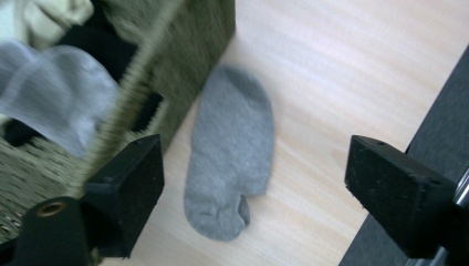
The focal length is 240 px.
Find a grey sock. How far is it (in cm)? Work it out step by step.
Position in the image: (228, 172)
Edges: (219, 240), (241, 73)
Span in pixels = sqrt((241 - 219)**2 + (240 - 73)**2) = 168 px
Actual span ~ 15.5 cm
Depth = focal length * actual span / span in pixels = 240 * 15.5 / 168 = 22.1 cm
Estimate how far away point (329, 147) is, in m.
0.23
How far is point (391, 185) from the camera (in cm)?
7.1
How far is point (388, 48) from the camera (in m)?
0.22
